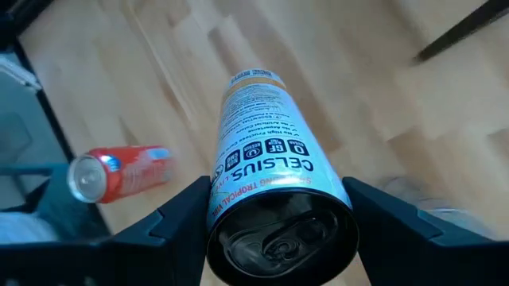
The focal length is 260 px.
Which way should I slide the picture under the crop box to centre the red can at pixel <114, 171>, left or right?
Right
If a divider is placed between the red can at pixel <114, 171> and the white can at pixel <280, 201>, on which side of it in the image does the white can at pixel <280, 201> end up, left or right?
Right
